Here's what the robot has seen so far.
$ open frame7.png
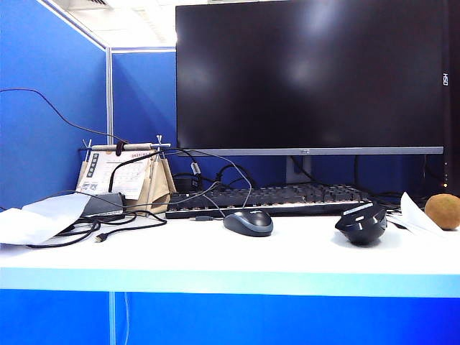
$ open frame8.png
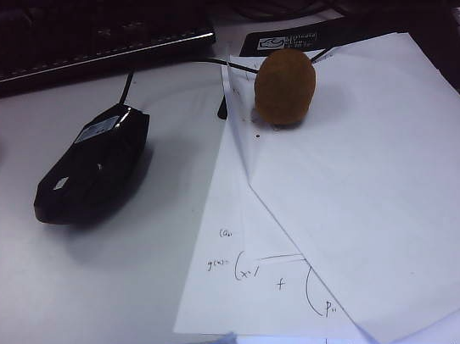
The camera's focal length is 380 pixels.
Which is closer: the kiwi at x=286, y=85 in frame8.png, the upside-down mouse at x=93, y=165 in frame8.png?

the upside-down mouse

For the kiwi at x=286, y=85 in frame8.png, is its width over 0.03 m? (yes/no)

yes

